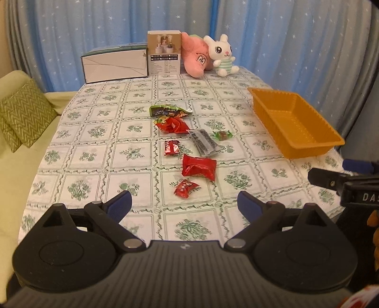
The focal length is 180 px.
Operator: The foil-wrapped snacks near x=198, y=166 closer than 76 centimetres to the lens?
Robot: Yes
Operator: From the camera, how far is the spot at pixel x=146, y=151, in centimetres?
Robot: 36.9
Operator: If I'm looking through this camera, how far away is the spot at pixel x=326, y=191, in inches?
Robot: 11.7
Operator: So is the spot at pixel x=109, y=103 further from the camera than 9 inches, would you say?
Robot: Yes
